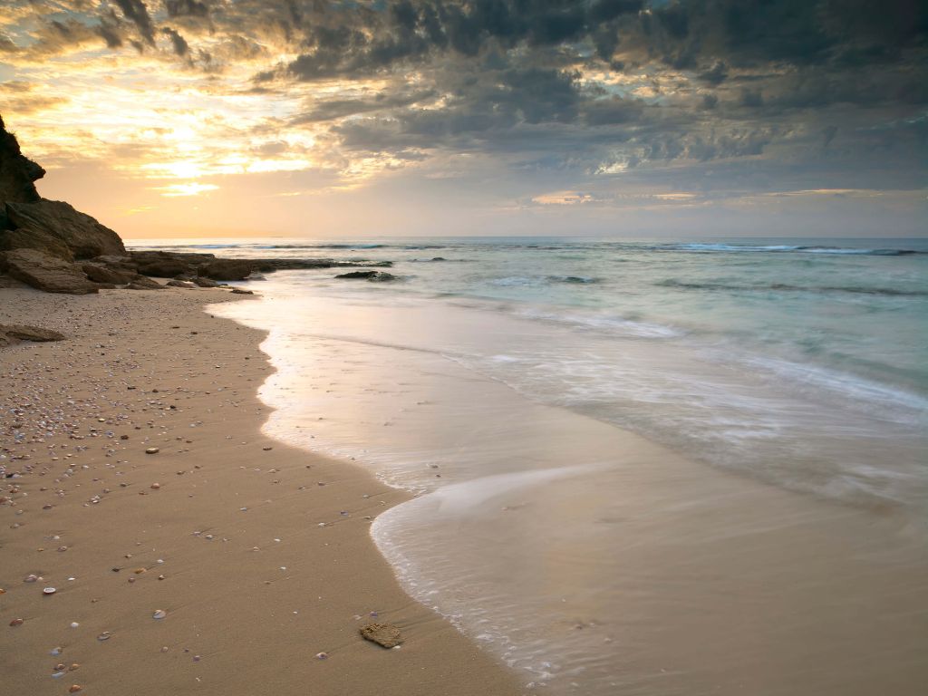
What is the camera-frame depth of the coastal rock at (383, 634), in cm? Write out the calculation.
Opposite edges: (360, 627), (401, 644)
Real size across the view ≈ 18.3 cm
Size in pixels = √((401 - 360)² + (644 - 627)²) = 44 px
Focal length ≈ 560 px
Distance = focal length × real size / size in pixels = 560 × 18.3 / 44 = 232.9 cm
